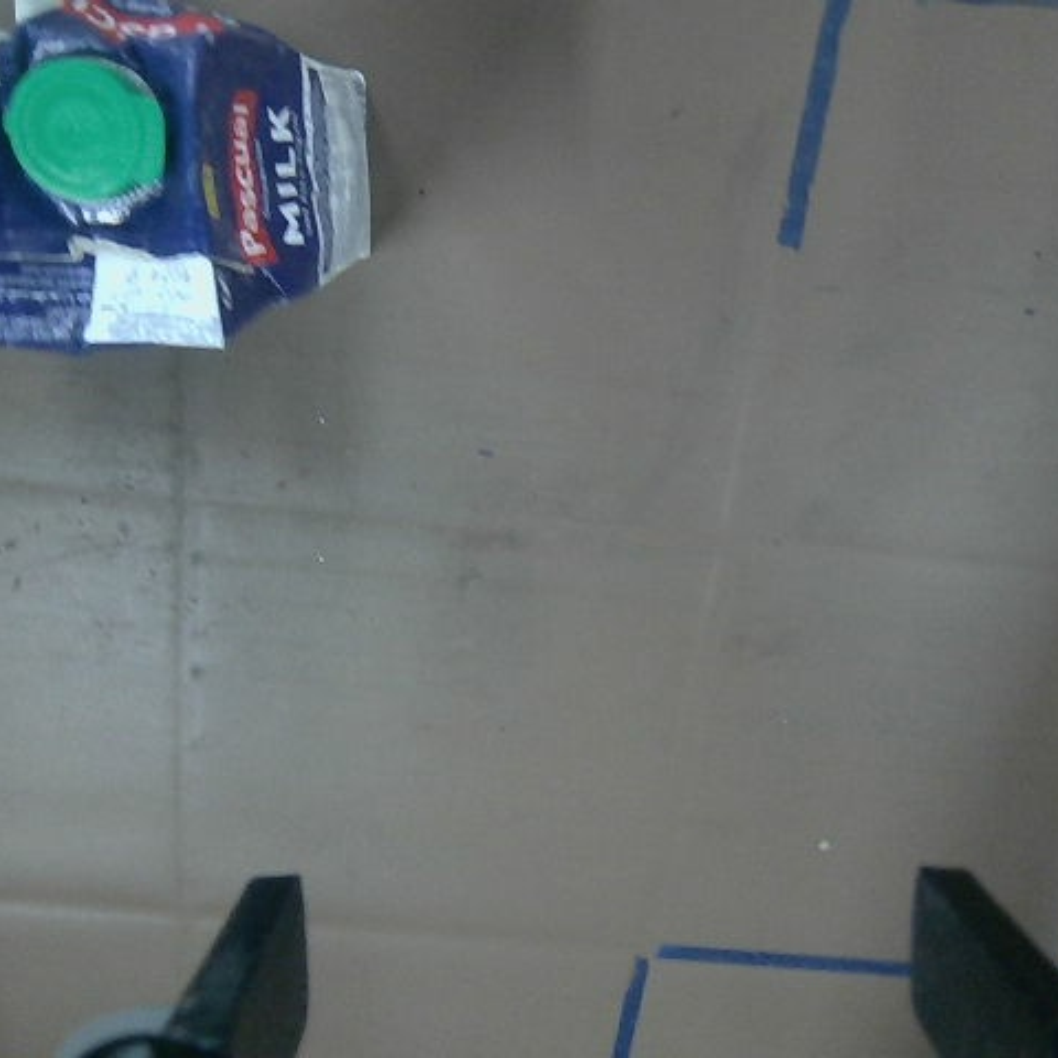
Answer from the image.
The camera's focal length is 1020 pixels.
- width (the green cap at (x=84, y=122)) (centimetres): 3
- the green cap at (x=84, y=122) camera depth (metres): 0.22
